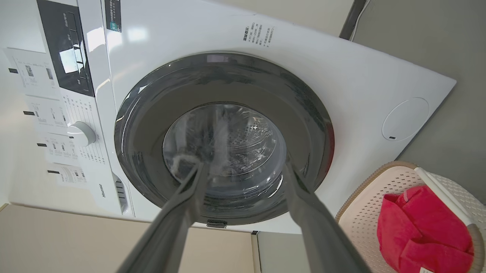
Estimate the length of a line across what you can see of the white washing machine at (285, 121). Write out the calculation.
Actual size ≈ 73.7 cm
Opposite edges: (63, 99), (415, 134)
Size in the image = √((415 - 63)² + (134 - 99)²) = 354 px
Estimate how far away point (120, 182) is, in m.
0.452
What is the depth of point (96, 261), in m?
0.842
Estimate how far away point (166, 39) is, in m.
0.301
